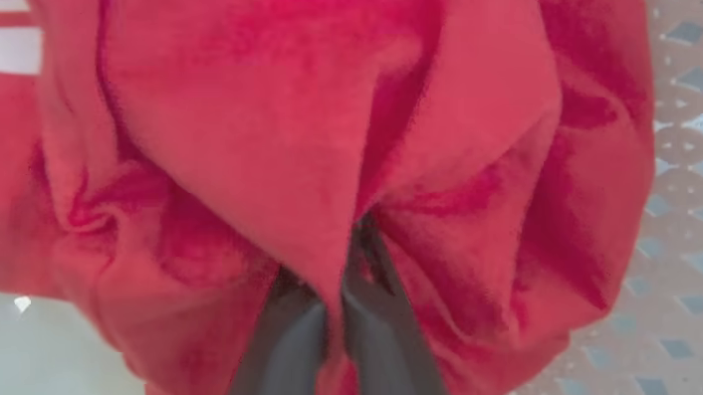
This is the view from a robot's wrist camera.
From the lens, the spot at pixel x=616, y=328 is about 14 cm away.
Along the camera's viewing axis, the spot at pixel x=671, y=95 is 13 cm out.
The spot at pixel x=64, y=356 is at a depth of 16 cm.
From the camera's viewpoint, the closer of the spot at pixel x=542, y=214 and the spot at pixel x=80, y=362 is the spot at pixel x=542, y=214.
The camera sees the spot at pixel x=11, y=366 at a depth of 16 cm.
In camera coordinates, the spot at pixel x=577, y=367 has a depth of 14 cm.
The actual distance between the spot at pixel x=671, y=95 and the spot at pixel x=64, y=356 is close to 20 cm.
